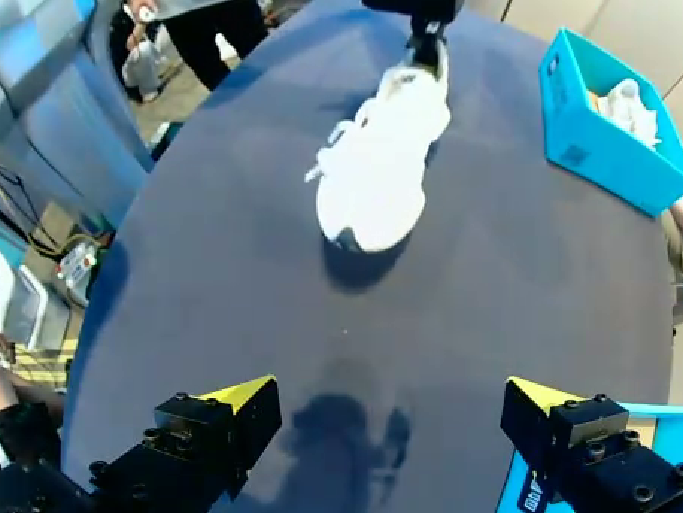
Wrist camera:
The distance from the camera to point 597,52 is 44.0 centimetres.
From point 504,112 to point 160,230 it is 62.6 centimetres.
The camera depth at point 564,245 is 39.0 centimetres.
Looking through the camera, point 513,18 is about 133.2 centimetres away.
In terms of distance to the camera, between point 160,230 and point 504,112 the larger belongs to point 504,112.
Of the pair point 176,102 and point 313,485, the one farther out is point 176,102.
